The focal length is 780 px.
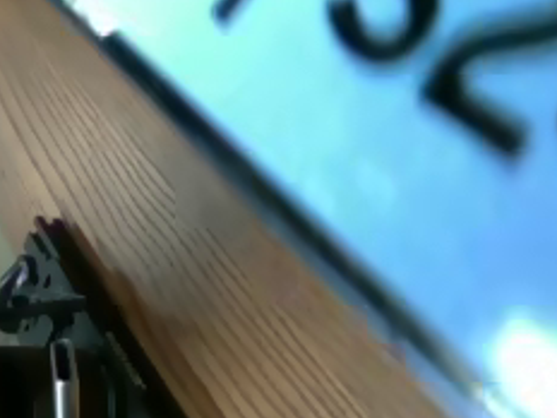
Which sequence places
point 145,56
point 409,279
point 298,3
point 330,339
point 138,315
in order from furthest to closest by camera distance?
point 145,56 > point 138,315 > point 298,3 > point 330,339 > point 409,279

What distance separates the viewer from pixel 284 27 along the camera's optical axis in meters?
0.40

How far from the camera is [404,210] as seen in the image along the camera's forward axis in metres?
0.34

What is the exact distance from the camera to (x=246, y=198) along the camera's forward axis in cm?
40.3

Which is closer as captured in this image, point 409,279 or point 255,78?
point 409,279

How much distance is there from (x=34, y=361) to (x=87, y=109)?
21.1 centimetres

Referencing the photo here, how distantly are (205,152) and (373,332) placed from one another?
14.8cm

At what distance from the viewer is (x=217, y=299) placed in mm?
408

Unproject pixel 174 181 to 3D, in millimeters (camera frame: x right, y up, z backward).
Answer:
(-60, 16, -448)

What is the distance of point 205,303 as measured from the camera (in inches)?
16.30

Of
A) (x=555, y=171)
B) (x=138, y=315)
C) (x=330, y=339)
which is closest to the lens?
(x=555, y=171)

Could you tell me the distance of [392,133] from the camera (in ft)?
1.14

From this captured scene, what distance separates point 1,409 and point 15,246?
27.0 cm

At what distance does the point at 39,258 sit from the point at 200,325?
0.494 feet

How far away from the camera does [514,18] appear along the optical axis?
317 mm

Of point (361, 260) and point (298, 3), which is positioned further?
point (298, 3)

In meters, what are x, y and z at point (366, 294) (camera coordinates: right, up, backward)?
(0.035, -0.036, -0.343)

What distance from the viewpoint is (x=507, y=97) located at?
31.3cm

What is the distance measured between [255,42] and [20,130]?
0.27 m

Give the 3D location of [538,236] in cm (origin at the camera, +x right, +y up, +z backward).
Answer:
(8.7, -1.0, -29.6)

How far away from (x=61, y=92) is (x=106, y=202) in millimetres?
117

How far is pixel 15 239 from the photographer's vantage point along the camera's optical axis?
58.6 centimetres

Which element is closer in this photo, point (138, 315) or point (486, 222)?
point (486, 222)
